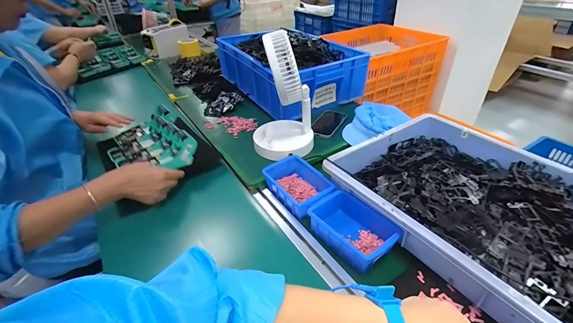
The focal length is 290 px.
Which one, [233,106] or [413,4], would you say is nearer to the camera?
[233,106]

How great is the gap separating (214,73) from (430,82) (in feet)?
3.352

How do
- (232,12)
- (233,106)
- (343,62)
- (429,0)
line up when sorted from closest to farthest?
(343,62) → (233,106) → (429,0) → (232,12)

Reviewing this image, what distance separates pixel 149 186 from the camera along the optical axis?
1.809 feet

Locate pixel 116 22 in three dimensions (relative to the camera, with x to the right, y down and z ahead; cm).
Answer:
(-88.0, -71.8, 148.2)

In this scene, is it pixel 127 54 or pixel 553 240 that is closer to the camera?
pixel 553 240

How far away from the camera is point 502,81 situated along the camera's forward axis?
233.1 cm

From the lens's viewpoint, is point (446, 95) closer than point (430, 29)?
No

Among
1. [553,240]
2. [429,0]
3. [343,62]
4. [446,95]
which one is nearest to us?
[553,240]

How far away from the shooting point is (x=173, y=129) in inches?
27.13

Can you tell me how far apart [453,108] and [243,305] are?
189.4cm

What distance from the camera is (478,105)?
1.743 meters

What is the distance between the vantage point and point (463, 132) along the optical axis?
2.190 feet

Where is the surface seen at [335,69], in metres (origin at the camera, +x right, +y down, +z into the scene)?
(0.140, -0.263, 0.818)

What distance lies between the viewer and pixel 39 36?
41.71 inches

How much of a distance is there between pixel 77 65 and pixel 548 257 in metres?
1.460

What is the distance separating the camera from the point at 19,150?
0.527 meters

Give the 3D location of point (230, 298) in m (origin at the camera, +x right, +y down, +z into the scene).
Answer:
(-0.048, 0.120, 0.250)

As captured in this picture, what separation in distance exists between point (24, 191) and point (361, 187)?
0.637m

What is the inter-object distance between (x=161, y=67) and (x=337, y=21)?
43.10 inches

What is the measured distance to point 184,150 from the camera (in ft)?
2.110

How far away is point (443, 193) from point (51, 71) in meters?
1.244

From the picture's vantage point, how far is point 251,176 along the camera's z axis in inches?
25.79
